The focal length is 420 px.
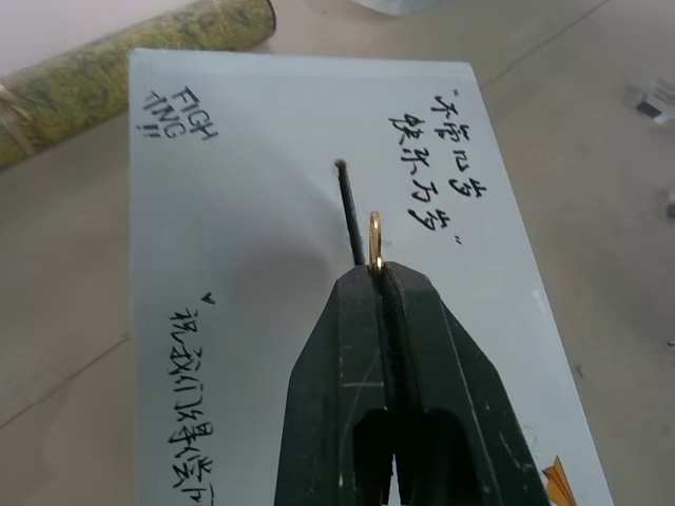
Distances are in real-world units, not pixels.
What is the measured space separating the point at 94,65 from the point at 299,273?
0.728ft

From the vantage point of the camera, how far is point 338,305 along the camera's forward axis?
7.5cm

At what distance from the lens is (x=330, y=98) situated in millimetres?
143

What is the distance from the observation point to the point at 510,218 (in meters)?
0.15

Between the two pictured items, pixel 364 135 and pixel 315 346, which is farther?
pixel 364 135

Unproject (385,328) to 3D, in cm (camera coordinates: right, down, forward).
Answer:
(0.8, 1.3, 7.4)

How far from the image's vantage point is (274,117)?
0.13 meters

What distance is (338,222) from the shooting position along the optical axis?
0.404 feet

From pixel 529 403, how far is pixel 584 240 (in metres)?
0.24

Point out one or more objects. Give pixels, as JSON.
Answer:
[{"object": "gold coin", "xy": [374, 240]}]

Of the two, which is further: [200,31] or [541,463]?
[200,31]

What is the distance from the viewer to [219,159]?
0.12m

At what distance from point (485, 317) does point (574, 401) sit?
1.47 inches

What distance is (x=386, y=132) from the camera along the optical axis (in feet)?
0.47

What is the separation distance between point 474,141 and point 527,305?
63 mm

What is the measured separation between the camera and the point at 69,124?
0.25m

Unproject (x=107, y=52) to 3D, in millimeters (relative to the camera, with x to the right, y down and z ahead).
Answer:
(-142, -123, 249)
